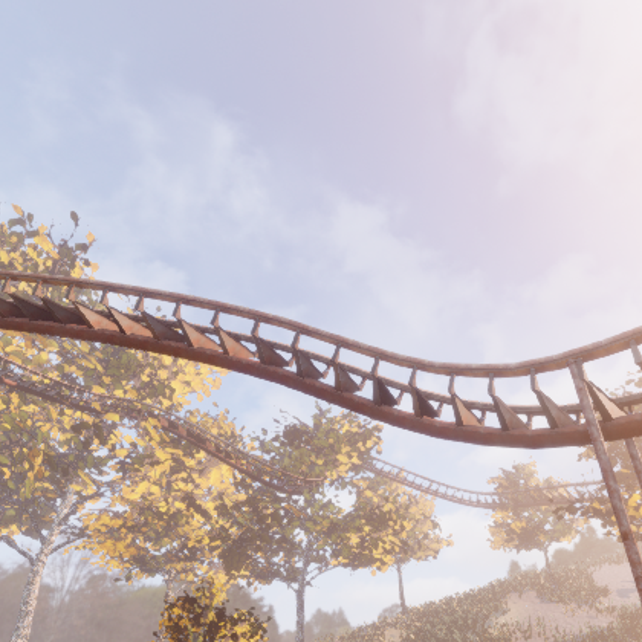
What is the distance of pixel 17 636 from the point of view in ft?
118

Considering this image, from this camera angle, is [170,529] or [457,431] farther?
[170,529]

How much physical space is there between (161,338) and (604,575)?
53.8m

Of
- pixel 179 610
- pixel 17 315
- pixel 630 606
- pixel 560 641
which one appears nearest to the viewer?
pixel 17 315

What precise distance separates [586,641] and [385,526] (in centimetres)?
1529

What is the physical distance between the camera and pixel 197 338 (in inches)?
453

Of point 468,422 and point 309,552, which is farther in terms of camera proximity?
point 309,552

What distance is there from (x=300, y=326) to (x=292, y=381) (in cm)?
137

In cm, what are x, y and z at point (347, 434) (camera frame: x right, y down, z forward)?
(238, 959, 3974)

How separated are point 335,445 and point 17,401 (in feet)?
77.8

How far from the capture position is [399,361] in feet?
29.0

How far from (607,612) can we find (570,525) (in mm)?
8686

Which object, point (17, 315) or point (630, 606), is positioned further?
point (630, 606)

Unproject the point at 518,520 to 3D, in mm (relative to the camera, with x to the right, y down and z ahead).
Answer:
(18772, 19037, 42888)

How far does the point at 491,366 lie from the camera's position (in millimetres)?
7908

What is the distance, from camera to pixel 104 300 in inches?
450

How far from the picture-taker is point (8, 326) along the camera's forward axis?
1339 cm

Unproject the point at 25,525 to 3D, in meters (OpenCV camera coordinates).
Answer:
(-29.15, 20.82, 51.96)

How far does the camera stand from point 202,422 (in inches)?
1872

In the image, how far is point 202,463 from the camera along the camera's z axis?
46604mm

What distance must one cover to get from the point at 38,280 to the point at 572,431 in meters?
11.7

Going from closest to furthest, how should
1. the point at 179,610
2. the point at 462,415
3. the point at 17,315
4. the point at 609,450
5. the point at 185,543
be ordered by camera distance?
1. the point at 462,415
2. the point at 17,315
3. the point at 179,610
4. the point at 609,450
5. the point at 185,543

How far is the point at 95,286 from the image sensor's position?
37.9 ft
